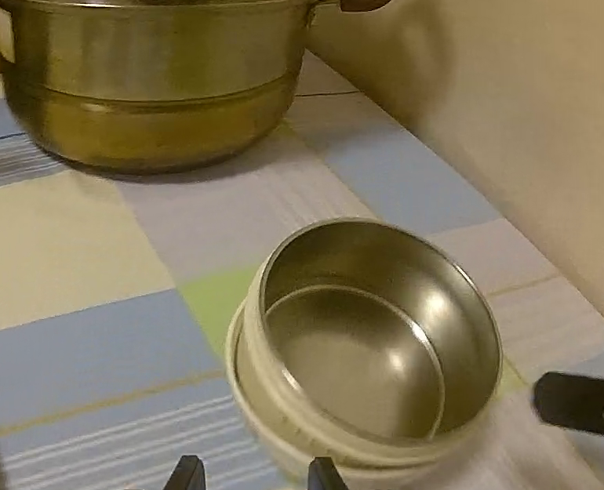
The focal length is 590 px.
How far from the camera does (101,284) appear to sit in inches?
14.00

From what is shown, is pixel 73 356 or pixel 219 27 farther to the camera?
pixel 219 27

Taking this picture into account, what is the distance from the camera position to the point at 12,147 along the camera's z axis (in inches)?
17.76

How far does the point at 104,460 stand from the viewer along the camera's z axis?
266 millimetres

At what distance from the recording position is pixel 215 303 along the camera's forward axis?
36.1 centimetres

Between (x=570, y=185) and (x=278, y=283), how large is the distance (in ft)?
0.97

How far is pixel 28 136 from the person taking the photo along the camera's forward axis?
466mm

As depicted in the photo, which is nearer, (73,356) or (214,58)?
(73,356)

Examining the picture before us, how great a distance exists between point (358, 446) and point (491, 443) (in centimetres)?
14.5

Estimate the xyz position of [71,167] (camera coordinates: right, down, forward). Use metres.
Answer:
(-0.183, -0.066, 0.443)

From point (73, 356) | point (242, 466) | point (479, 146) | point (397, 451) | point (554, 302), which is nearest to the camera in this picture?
point (397, 451)

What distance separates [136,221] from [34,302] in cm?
10.0

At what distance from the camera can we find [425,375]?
289 mm

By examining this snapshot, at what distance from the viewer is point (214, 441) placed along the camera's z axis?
0.946 feet

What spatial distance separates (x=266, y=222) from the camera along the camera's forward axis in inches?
16.92

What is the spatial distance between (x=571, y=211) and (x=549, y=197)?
0.03m

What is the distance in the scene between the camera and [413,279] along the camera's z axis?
0.29 metres

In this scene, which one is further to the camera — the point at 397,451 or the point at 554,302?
the point at 554,302

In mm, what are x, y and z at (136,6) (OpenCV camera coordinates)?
(-101, -154, 339)

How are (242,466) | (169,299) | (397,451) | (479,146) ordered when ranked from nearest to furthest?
1. (397,451)
2. (242,466)
3. (169,299)
4. (479,146)

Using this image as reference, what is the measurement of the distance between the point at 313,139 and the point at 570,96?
0.757 ft

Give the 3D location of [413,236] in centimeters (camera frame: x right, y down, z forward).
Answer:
(5.4, -0.5, 28.2)

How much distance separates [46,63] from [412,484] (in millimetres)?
357
